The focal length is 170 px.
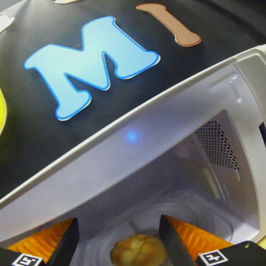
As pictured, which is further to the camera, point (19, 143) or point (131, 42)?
point (131, 42)

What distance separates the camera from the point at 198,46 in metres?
0.50

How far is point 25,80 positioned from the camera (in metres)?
0.40

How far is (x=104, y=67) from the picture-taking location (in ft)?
1.43

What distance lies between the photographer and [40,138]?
1.324ft

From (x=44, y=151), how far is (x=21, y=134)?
0.294 feet

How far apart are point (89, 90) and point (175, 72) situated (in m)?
0.26

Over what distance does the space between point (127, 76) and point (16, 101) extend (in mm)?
333

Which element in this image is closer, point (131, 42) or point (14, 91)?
point (14, 91)

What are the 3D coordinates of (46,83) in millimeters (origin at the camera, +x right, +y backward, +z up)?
(-239, -413, 169)

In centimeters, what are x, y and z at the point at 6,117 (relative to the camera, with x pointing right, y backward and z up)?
(-36.4, -38.5, 6.6)

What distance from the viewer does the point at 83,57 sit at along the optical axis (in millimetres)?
428

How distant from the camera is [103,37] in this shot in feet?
1.44

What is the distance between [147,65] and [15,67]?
0.41 metres

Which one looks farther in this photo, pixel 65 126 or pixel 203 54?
pixel 203 54

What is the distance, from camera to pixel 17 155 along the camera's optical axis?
387 mm

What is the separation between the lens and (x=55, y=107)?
0.41 metres
